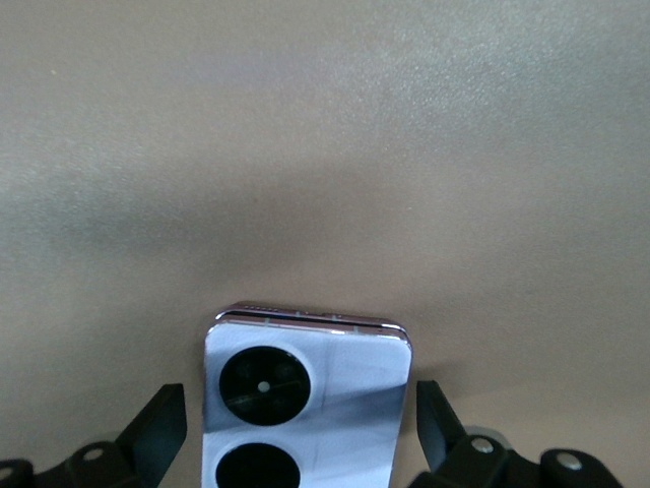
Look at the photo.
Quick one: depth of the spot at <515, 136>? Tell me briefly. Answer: About 137 millimetres.
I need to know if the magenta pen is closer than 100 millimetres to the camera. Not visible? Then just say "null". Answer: null
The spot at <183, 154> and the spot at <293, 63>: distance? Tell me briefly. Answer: 49 millimetres or so.
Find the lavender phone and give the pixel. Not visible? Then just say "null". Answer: <309, 402>
